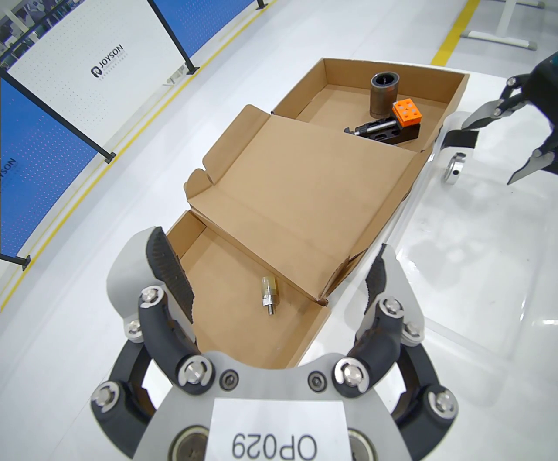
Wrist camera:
Question: Distance from the small silver bolt @ (269,294) to pixel (280,61) (inches)? Answer in a sentence.
Answer: I get 93.1 inches.

Question: Which is nearer to the camera, would you say: pixel (318,298) or pixel (435,176)? Answer in a sentence.
Answer: Pixel (318,298) is closest.

Question: Work out how far the small silver bolt @ (269,294) is from the camera's viewpoint. (Unit: inches) Answer in a sentence.
Answer: That's 13.2 inches.

